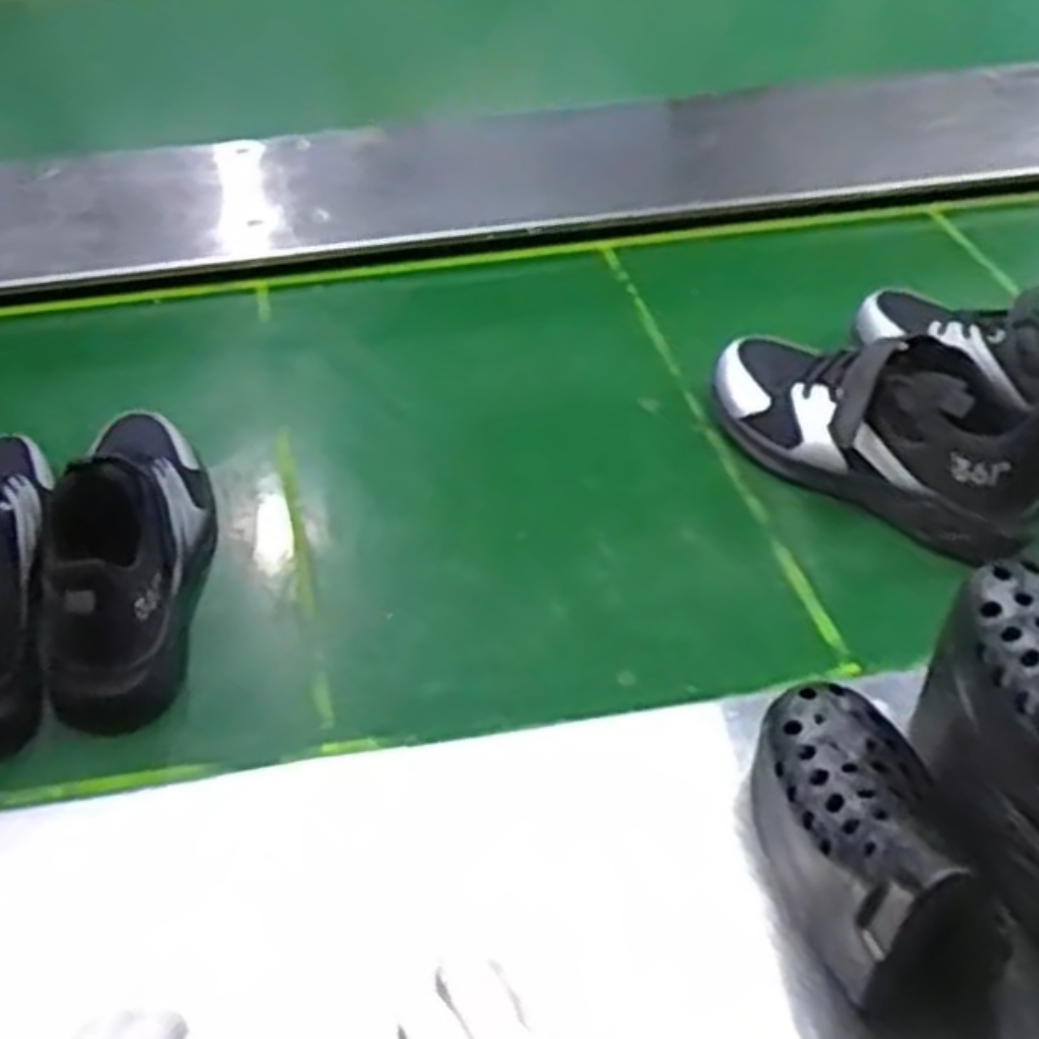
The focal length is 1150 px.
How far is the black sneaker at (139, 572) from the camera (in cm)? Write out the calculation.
Edge pixels: (151, 411), (94, 735)
True size across the view ~ 21.4 cm
Size in pixels = sqrt((151 - 94)**2 + (735 - 411)**2) = 329 px
Distance = focal length * true size / size in pixels = 1150 * 21.4 / 329 = 74.8 cm
